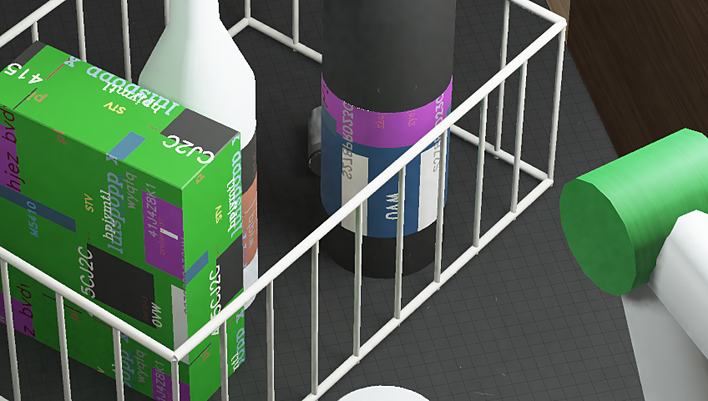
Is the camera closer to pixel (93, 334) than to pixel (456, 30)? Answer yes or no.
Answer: yes
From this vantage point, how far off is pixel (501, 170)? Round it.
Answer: Depth: 2.1 m.
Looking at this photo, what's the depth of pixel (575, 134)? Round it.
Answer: I'd estimate 2.1 m.
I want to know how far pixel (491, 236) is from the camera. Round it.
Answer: 2.0 m from the camera.
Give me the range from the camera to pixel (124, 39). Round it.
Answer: 2.0 m from the camera.
